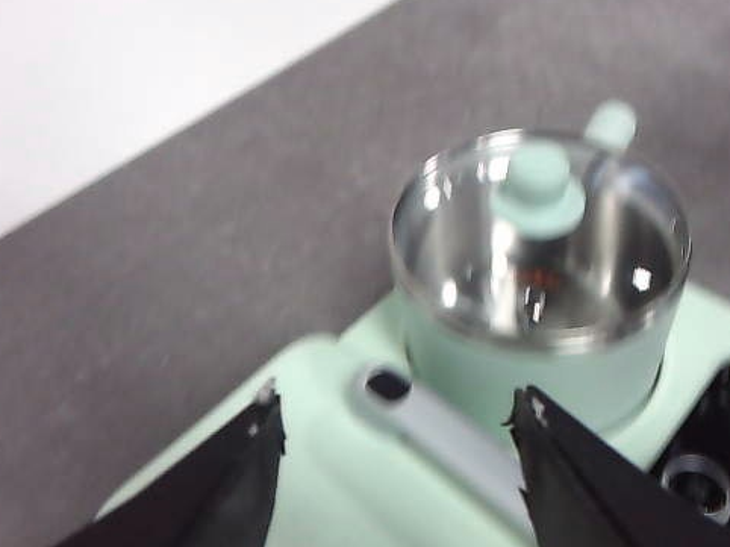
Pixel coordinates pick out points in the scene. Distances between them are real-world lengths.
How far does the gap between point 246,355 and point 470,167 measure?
0.753ft

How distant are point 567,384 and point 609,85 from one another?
47.6 cm

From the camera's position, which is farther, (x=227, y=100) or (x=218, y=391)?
(x=227, y=100)

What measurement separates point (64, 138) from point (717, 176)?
598 millimetres

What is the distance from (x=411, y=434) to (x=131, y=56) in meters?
0.517

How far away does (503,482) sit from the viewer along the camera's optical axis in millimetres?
294

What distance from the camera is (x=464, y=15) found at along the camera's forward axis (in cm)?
84.5

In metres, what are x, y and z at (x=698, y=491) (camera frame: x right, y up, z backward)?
(0.161, -0.105, -0.329)

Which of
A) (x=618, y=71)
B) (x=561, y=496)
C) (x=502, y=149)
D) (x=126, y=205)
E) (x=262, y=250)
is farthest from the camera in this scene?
(x=618, y=71)

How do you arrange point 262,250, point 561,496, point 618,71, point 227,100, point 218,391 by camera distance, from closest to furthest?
point 561,496 < point 218,391 < point 262,250 < point 618,71 < point 227,100

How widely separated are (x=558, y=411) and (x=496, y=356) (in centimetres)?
22.1

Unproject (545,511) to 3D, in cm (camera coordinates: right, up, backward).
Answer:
(2.7, -3.5, -10.3)

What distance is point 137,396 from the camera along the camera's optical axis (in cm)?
51.0

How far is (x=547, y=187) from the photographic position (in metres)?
0.335

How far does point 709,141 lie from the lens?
0.621 metres

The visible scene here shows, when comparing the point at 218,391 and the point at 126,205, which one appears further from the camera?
the point at 126,205

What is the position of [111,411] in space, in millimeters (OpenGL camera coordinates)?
(-179, -97, -503)

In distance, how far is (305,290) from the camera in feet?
1.837

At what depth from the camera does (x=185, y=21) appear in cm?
69.7

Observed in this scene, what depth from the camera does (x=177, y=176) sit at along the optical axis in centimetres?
68.9

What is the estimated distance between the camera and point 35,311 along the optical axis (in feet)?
1.916

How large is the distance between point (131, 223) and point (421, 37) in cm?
41.1

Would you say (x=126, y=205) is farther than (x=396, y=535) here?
Yes
